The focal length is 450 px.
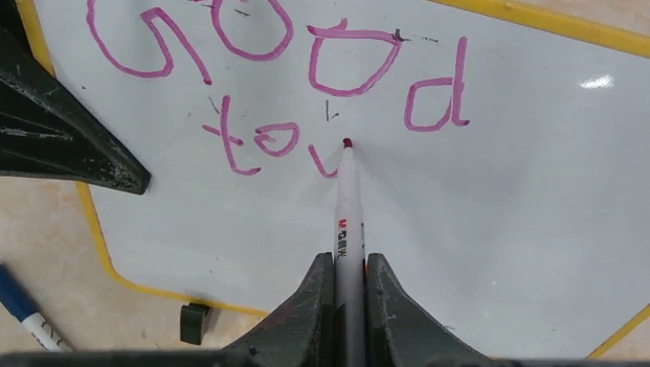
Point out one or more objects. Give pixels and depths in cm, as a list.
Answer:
- marker (346, 208): 15.8 cm
- whiteboard (552, 187): 18.1 cm

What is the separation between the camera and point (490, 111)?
0.539ft

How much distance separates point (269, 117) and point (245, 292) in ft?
0.414

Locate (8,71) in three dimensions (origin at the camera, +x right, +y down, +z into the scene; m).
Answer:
(-0.114, -0.040, 0.175)

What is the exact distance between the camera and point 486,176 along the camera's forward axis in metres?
0.184

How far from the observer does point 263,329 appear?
0.276 ft

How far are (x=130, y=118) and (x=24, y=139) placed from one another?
4.3cm

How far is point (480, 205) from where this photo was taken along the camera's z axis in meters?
0.195

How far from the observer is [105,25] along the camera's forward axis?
171 millimetres

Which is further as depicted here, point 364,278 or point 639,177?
point 639,177

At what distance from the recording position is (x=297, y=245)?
233 millimetres

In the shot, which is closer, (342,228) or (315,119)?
(342,228)

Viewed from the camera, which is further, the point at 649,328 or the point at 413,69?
the point at 649,328

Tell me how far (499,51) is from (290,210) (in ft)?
0.384

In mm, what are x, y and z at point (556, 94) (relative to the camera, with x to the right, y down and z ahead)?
(82, -32, 155)

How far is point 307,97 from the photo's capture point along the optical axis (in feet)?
0.577

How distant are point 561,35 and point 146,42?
0.145 meters

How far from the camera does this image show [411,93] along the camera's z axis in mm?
166
